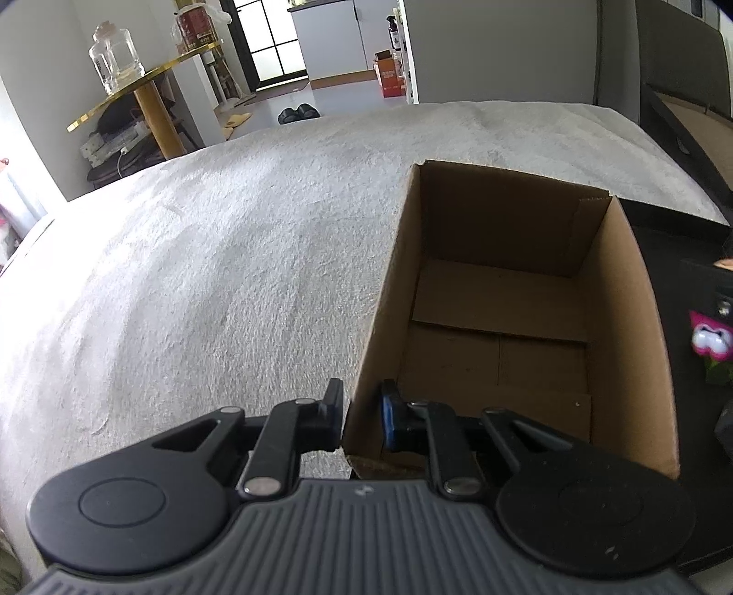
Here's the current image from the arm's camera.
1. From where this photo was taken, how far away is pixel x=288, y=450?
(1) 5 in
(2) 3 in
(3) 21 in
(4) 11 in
2
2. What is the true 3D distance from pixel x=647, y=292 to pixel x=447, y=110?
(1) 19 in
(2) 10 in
1
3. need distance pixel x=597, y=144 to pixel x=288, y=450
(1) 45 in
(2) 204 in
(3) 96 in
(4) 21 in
4
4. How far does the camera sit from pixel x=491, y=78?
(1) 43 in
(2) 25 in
1
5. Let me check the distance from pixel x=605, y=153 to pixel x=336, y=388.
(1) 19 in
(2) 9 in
1
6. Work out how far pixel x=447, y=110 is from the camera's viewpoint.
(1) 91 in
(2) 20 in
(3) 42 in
2
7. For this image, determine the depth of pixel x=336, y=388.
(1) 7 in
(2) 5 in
2
